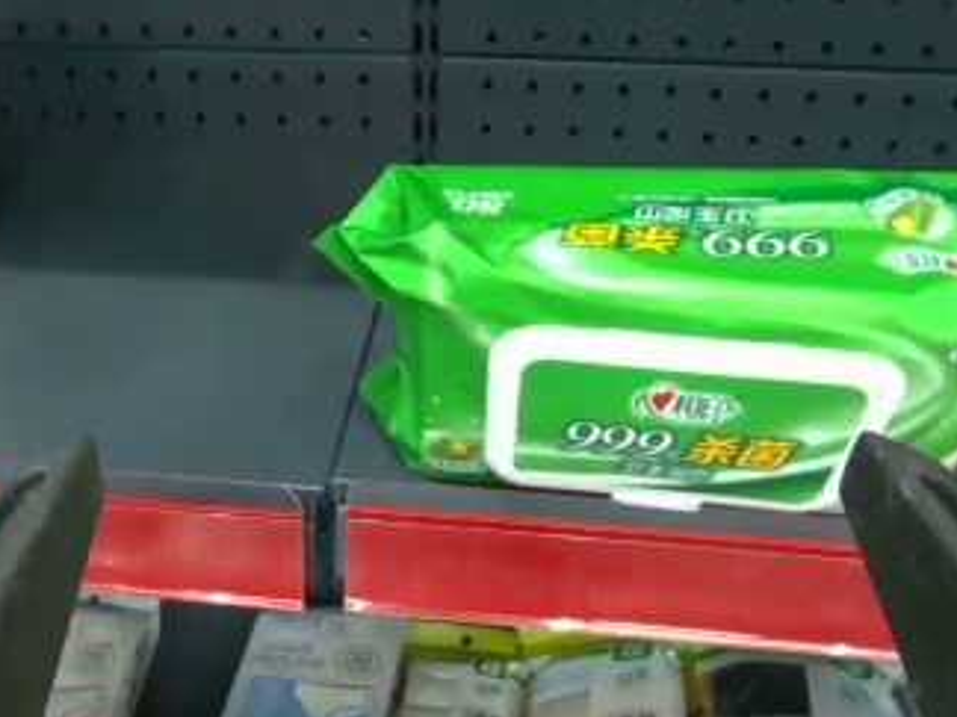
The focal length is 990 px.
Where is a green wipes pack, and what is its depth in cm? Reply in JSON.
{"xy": [674, 323], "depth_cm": 26.7}
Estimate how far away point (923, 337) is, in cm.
25.9
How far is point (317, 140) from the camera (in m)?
0.548
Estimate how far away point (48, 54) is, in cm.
53.7
